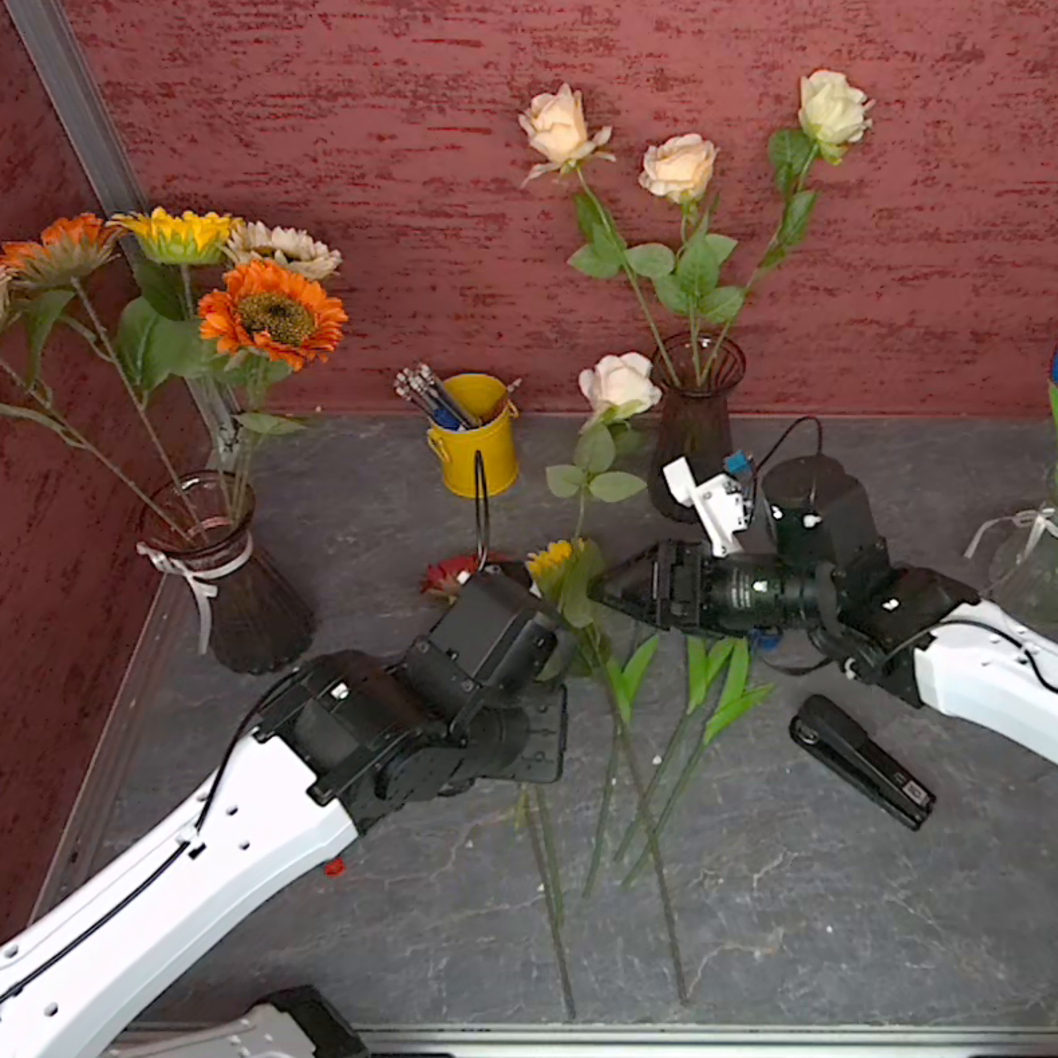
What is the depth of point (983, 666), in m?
0.569
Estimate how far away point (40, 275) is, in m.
0.747
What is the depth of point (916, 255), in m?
1.082
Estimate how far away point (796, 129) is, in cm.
93.4
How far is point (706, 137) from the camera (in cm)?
93.0
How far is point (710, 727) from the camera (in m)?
0.959
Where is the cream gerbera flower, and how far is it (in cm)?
(253, 240), 79.8 cm
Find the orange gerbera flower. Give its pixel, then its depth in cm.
(71, 248), 74.6 cm
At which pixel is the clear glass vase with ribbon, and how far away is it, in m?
(1055, 535), 0.954 m
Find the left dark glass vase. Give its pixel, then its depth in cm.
(200, 522), 90.5 cm
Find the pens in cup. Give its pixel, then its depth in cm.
(418, 383), 102.4 cm
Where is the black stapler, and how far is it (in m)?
(820, 726), 0.919 m
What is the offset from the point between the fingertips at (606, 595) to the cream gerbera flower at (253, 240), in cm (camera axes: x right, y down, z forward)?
-29.1, -29.1, 1.6
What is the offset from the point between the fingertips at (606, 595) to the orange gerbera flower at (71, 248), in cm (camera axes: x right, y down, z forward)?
-41.0, -27.0, -3.6
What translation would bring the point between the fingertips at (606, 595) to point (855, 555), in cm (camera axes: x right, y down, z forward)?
17.2, -3.9, -13.5
